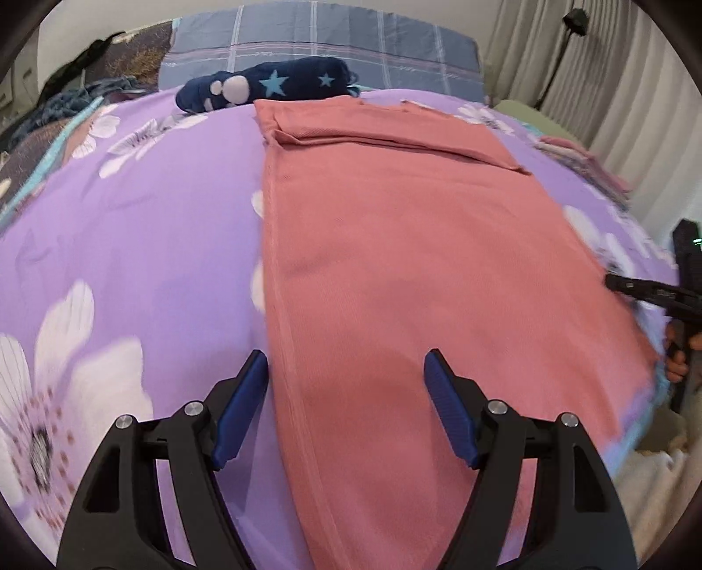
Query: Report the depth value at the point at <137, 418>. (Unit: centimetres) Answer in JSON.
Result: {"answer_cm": 8.3}
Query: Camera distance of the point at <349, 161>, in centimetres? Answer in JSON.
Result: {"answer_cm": 24.0}
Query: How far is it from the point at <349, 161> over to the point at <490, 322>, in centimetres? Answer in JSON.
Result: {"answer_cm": 19.1}
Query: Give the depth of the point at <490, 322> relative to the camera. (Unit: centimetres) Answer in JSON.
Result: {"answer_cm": 14.1}
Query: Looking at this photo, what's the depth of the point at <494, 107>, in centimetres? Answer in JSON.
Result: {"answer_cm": 106.6}
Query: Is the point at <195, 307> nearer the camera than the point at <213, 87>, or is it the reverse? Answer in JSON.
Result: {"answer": "point at <195, 307>"}
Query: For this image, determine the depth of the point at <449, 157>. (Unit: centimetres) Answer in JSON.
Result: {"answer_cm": 30.4}
